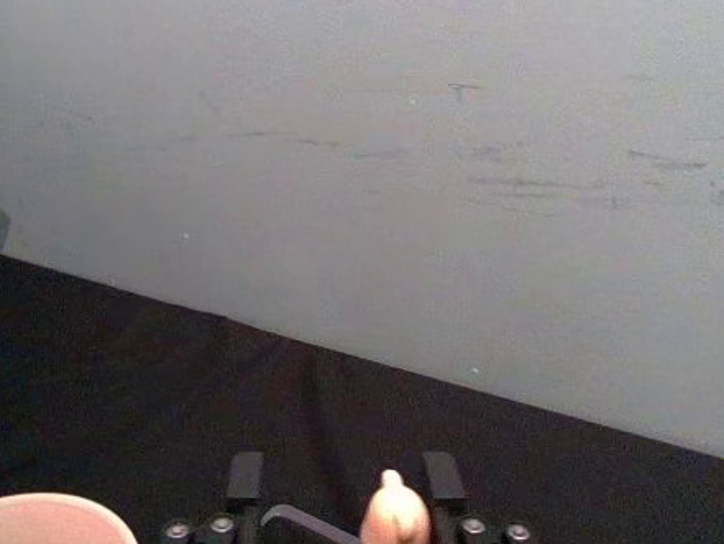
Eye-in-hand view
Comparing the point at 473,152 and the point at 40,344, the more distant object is the point at 40,344.
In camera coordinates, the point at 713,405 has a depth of 16.3 inches.
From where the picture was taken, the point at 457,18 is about 15.9 inches away.
